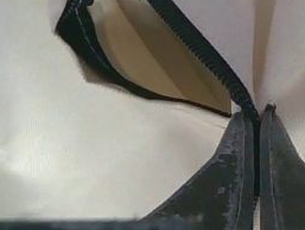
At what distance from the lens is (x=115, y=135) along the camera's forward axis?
0.947 ft

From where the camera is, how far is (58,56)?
0.282m

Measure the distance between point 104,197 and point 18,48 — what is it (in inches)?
3.66

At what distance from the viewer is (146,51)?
10.54 inches

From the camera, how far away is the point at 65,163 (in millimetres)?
302

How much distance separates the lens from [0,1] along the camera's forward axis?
0.278 meters

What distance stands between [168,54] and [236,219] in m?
0.192

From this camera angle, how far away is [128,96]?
0.279 meters

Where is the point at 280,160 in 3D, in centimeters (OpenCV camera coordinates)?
(2.6, 0.9, 10.3)

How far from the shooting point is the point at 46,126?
0.975 ft

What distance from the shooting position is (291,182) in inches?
3.58

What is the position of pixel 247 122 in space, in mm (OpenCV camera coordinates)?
(25, 2, 135)

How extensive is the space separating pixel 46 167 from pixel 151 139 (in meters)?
0.063

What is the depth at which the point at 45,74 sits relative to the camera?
287 millimetres

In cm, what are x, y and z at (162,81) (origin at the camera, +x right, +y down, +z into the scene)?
(0.6, -1.7, 26.9)
